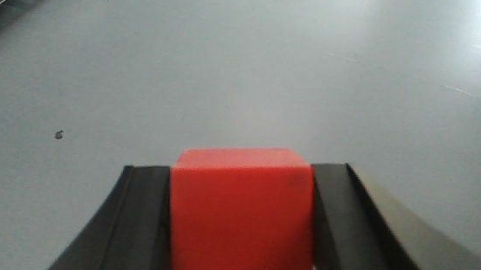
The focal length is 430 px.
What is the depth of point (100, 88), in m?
1.522
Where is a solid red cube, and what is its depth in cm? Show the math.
Position in the image: (241, 202)
Endpoints: (171, 224), (311, 224)
Size in pixels = 311 - 171 = 140 px
Physical size ≈ 3.4 cm
Distance = focal length × physical size / size in pixels = 430 × 3.4 / 140 = 10.4 cm
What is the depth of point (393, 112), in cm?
145.3
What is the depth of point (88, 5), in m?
1.903
